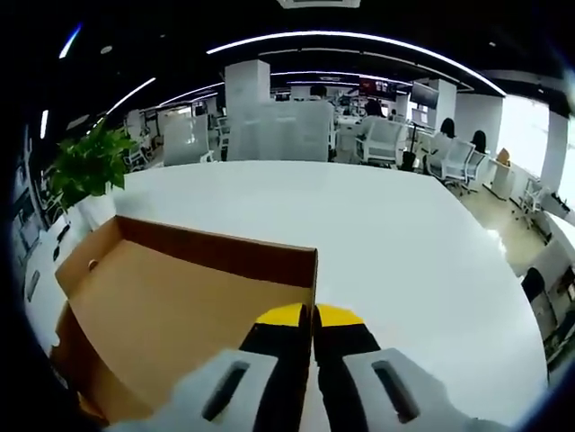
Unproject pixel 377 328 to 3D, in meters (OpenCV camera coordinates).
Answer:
(0.093, 0.132, 0.191)

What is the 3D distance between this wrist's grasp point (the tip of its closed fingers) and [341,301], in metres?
0.119

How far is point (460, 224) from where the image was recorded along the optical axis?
364 millimetres

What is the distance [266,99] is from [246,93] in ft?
1.805

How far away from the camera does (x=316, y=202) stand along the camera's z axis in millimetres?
441

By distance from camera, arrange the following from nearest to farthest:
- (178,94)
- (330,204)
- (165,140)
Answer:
1. (330,204)
2. (165,140)
3. (178,94)

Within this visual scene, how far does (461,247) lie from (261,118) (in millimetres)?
854

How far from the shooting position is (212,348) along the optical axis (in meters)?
0.118

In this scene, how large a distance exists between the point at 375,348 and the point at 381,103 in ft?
10.467

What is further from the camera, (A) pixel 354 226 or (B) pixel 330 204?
(B) pixel 330 204

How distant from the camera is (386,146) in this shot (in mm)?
2006

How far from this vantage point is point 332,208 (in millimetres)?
417

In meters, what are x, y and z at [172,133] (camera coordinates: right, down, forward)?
(-1.115, -0.742, 1.217)

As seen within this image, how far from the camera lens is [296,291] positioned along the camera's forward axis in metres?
0.168

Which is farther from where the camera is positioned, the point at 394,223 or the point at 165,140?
the point at 165,140

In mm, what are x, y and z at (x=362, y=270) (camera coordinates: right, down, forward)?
(92, 77, 270)

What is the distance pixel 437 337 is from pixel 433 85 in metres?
6.003

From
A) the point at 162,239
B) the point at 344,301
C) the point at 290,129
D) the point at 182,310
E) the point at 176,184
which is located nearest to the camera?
the point at 182,310

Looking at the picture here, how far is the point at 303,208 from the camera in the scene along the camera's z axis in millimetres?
417

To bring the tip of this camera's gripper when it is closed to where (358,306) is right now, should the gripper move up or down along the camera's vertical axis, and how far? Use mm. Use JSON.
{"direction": "down", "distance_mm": 57}

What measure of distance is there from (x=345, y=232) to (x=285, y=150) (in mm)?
538

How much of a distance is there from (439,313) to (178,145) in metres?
1.809

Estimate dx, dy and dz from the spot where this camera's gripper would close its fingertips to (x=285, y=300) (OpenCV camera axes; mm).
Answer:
(-26, 17, 32)

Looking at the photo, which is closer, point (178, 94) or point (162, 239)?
point (162, 239)

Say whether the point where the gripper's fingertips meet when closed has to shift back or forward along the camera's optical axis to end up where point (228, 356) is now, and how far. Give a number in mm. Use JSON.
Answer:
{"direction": "back", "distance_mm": 72}

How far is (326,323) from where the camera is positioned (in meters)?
0.085

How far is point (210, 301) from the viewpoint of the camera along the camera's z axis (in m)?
0.155
